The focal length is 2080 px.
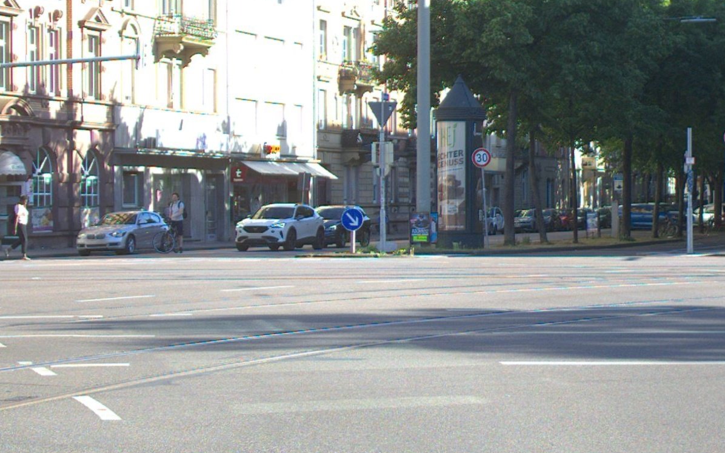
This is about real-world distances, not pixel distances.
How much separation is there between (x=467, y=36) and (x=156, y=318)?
155ft

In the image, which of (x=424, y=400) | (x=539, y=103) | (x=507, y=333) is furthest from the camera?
(x=539, y=103)

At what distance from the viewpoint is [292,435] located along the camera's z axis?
12.1 metres

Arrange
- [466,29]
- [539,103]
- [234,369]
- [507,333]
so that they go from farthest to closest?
1. [539,103]
2. [466,29]
3. [507,333]
4. [234,369]

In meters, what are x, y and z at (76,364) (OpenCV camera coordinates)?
(-2.29, 1.10, 16.72)

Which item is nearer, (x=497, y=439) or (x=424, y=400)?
(x=497, y=439)

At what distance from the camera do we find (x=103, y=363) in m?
16.8

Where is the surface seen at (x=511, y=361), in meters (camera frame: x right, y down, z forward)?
(1.24, 1.11, 17.19)

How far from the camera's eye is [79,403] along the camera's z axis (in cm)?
1373

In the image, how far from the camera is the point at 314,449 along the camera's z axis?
11.5m

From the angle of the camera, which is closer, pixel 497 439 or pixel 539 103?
pixel 497 439

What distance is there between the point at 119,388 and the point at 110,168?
201 feet

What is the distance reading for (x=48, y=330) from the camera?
20402 millimetres

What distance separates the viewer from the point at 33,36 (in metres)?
70.1

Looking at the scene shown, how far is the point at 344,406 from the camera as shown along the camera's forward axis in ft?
44.8

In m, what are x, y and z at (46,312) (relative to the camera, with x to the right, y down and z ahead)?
(-3.62, 0.99, 23.95)

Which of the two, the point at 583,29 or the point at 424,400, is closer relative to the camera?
the point at 424,400

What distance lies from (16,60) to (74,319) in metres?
36.8

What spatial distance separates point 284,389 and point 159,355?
9.72 ft

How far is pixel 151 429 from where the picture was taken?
12.4 metres

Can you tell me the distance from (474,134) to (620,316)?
42567 millimetres

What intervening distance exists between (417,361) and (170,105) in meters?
63.6

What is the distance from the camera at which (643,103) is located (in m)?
74.5
